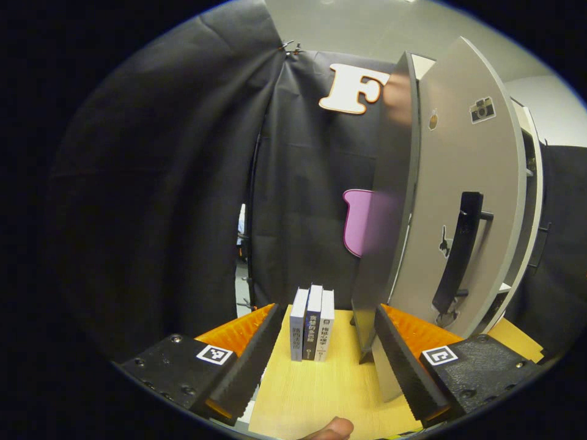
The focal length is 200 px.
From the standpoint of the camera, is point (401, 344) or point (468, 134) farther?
point (468, 134)

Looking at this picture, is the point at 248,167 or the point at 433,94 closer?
the point at 433,94

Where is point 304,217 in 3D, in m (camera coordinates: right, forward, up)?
(0.041, 0.714, 0.009)

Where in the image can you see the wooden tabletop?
[330,390]

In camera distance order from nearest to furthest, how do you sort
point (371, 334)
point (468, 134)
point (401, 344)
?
point (401, 344), point (468, 134), point (371, 334)

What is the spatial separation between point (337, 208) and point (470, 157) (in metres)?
0.538

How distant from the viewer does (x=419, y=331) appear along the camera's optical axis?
8.0 centimetres

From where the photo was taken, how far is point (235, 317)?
0.697m

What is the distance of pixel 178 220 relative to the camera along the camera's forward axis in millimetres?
494

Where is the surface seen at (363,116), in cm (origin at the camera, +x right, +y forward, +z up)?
(24.1, 60.1, 44.5)

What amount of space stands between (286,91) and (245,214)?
57.4 cm

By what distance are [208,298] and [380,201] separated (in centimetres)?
67.6

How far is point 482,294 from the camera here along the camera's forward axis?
0.117m

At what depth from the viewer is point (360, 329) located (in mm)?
486

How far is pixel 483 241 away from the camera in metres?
0.135

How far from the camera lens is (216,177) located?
55.6 cm

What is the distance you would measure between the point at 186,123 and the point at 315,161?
1.502ft

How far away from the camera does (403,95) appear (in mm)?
333
